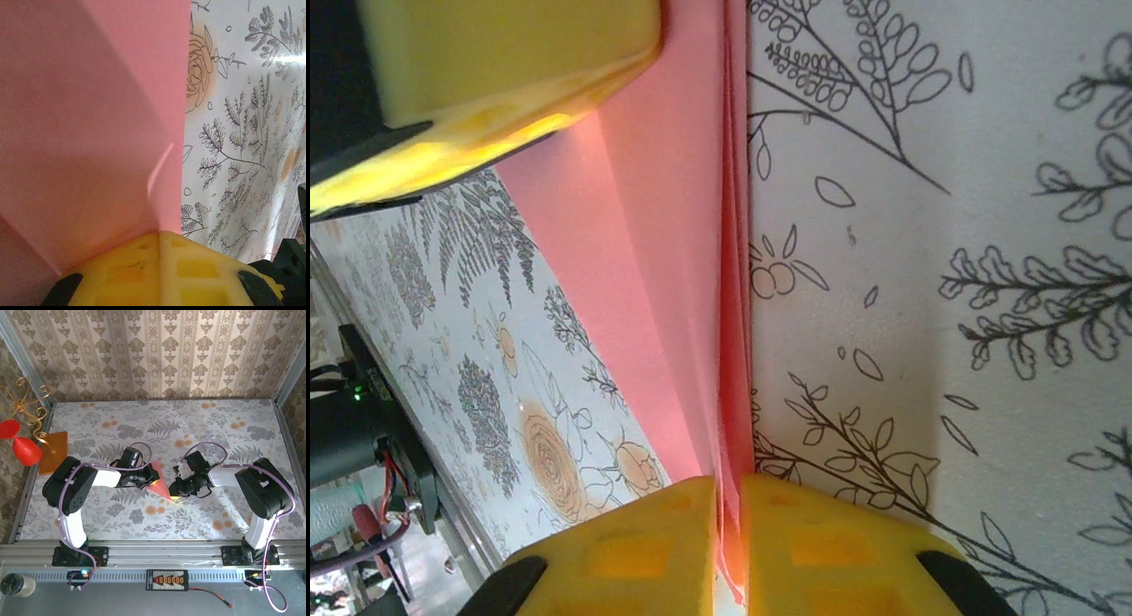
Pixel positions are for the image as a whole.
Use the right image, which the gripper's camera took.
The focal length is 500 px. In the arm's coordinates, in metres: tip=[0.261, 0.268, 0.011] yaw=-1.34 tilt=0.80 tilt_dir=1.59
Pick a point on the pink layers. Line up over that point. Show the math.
Pink layers: at (676, 256)
Going straight down, the gripper lands at: (742, 489)
Gap right in the image ≈ -0.011 m
Gap up in the image ≈ 0.044 m
Image right, in the arm's axes = (cos(yaw), sin(yaw)) = (cos(-1.34), sin(-1.34)) = (0.229, -0.973)
Image up, in the arm's axes = (-sin(yaw), cos(yaw)) = (0.973, 0.229)
Move = gap right · image right + gap up · image up = -0.011 · (0.229, -0.973) + 0.044 · (0.973, 0.229) = (0.040, 0.021) m
Target = tip + move = (0.261, 0.268) + (0.040, 0.021) = (0.301, 0.289) m
Length of the move = √(0.040² + 0.021²) = 0.045 m
Lined up to begin with (within 0.02 m)? 0.045 ≥ 0.02, so no
